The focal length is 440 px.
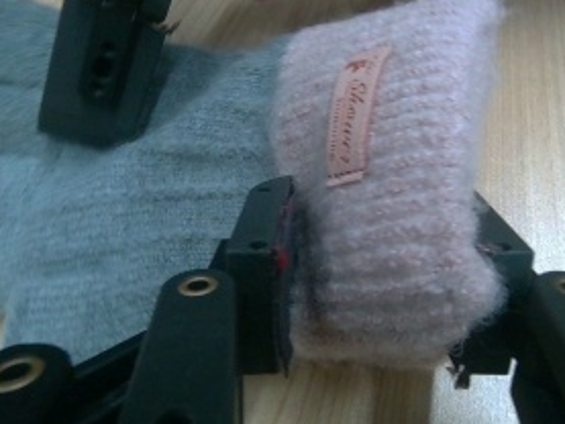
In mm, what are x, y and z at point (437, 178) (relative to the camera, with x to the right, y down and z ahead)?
(27, -6, 74)

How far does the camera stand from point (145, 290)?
10.6 cm

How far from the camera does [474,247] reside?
0.070 metres

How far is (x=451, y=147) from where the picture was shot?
75mm

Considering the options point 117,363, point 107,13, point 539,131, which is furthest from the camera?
point 539,131

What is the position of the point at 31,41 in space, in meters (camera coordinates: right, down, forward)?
(-0.086, -0.059, 0.157)

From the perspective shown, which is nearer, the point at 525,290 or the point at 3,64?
the point at 525,290

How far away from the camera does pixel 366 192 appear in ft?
0.270

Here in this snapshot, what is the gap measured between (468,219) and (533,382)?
0.027 metres

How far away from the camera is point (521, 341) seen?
0.069 meters

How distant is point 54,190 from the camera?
12.5cm

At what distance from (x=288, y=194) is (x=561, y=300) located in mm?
53

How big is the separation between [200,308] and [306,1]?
166 millimetres

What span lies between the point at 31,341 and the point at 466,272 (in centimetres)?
9.3

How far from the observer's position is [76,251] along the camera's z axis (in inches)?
4.40

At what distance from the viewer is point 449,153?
0.075 metres

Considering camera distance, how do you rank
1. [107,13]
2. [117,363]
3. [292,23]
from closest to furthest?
[117,363], [107,13], [292,23]

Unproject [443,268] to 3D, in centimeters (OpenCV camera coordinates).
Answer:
(2.6, 0.9, 7.0)

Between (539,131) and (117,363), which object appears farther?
(539,131)

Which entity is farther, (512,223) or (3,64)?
(3,64)

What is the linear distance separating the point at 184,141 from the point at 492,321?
3.83 inches

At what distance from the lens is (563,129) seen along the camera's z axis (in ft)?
0.446
